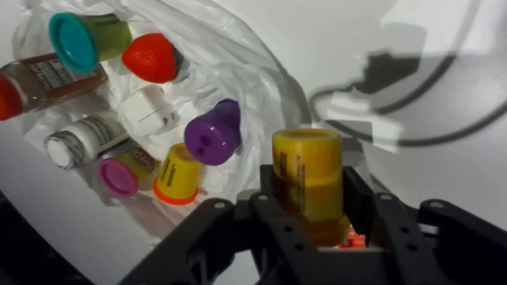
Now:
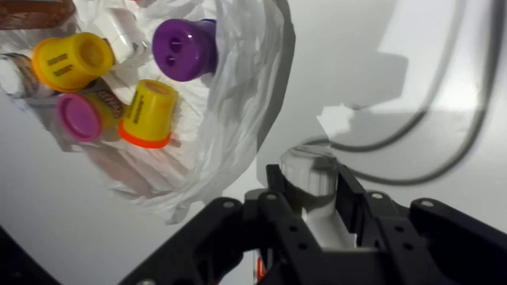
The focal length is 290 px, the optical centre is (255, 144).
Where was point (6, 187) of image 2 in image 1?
[46, 208]
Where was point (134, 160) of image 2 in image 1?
[166, 208]
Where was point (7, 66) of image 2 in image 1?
[58, 146]
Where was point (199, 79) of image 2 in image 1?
hidden
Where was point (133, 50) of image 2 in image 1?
[164, 124]
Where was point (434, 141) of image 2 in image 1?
hidden
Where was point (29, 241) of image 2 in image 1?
[69, 252]
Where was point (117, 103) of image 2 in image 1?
[149, 160]
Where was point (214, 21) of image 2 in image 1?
[236, 103]
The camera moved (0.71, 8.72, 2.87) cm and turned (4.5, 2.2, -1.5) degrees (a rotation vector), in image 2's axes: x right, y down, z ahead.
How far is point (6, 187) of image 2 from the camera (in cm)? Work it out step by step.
Same point in image 1: (46, 208)
Lens distortion: small
Without the rotation = (46, 208) rotated by (-4.5, -2.2, 1.5) degrees = (22, 229)
Shift in y = 229 − 187 = 42 px
Pixels from centre = 229 − 144 = 85 px
Depth = (focal length × move down − pixels from centre × move ahead) / shift = (290 × 8.72 − 85 × 2.87) / 42 = (2528.8 − 243.95) / 42 = 2284.85 / 42 = 54.4 cm
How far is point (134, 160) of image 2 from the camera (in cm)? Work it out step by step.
Same point in image 1: (166, 208)
Lens distortion: small
Without the rotation = (166, 208) rotated by (-4.5, -2.2, 1.5) degrees = (150, 231)
Shift in y = 231 − 160 = 71 px
Pixels from centre = 231 − 144 = 87 px
Depth = (focal length × move down − pixels from centre × move ahead) / shift = (290 × 8.72 − 87 × 2.87) / 71 = (2528.8 − 249.69) / 71 = 2279.11 / 71 = 32.1 cm
